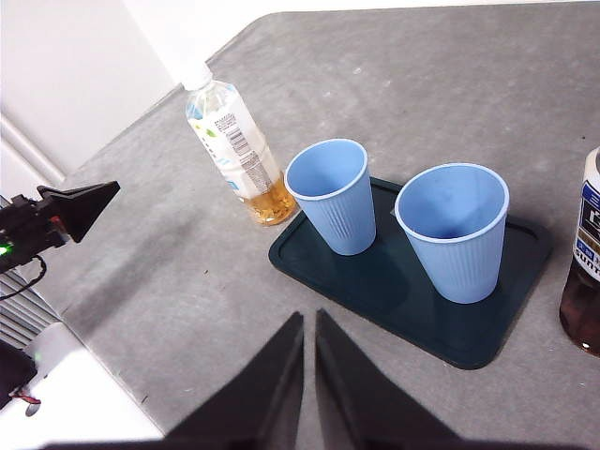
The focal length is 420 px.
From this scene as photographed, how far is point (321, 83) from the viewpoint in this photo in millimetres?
729

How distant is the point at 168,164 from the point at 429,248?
54.2 cm

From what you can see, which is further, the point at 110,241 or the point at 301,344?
the point at 110,241

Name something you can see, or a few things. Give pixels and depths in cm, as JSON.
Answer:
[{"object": "tray", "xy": [497, 342], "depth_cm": 35.3}]

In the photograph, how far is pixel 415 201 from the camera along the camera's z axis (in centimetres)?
36.6

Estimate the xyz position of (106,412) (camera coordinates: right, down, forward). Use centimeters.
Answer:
(-21.4, 20.2, 45.2)

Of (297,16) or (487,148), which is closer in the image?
(487,148)

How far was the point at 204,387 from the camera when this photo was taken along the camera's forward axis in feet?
1.404

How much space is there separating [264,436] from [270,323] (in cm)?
38.8

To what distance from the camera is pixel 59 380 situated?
1.660ft

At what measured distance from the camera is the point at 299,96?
2.391 feet

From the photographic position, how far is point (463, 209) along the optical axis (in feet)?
1.235

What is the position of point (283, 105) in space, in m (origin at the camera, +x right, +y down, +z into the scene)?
(-0.041, -0.203, 0.728)

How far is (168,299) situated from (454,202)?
0.356m

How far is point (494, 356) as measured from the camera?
352mm

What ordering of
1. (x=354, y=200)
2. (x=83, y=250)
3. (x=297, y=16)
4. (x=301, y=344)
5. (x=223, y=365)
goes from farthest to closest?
(x=297, y=16), (x=83, y=250), (x=223, y=365), (x=354, y=200), (x=301, y=344)

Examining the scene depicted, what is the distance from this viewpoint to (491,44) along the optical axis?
2.063ft

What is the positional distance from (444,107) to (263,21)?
1.993 ft
